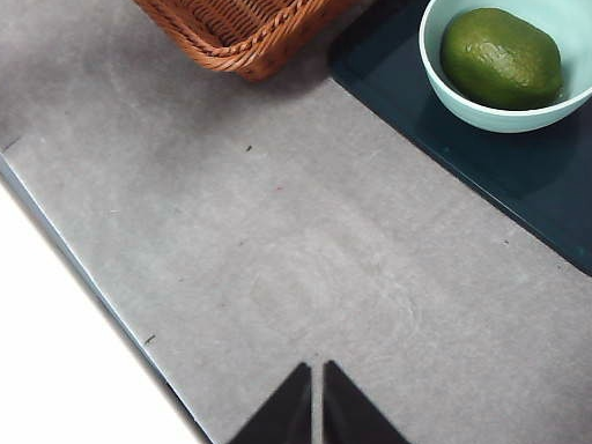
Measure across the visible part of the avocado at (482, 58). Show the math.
True span ~ 7.3 cm
Edges: (440, 57), (559, 61)
Apparent span = sqrt((559 - 440)**2 + (61 - 57)**2) = 119 px
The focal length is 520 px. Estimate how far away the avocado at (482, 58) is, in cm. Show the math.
Distance = focal length * true span / apparent span = 520 * 7.3 / 119 = 31.9 cm
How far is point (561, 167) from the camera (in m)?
0.345
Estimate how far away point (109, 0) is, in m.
0.478
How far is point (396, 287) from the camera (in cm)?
34.3
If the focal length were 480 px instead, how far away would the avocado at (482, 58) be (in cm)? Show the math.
Distance = focal length * true span / apparent span = 480 * 7.3 / 119 = 29.4 cm
